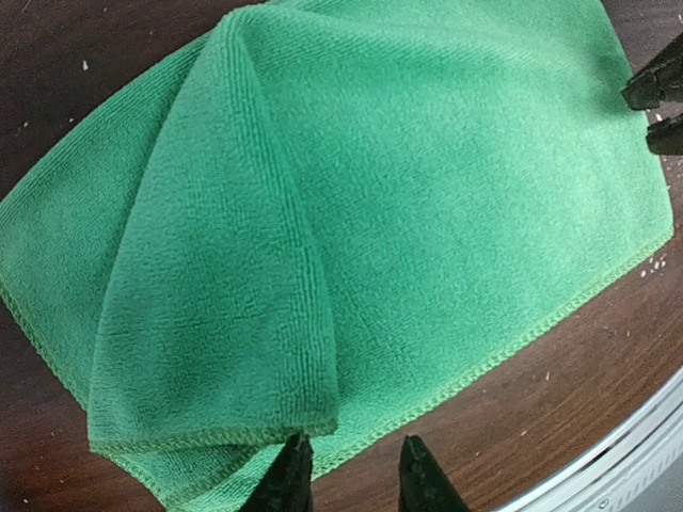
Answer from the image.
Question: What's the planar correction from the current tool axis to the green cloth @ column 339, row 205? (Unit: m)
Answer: left: 0.005 metres, up: 0.059 metres

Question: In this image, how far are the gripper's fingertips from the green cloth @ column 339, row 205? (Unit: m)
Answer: 0.073 metres

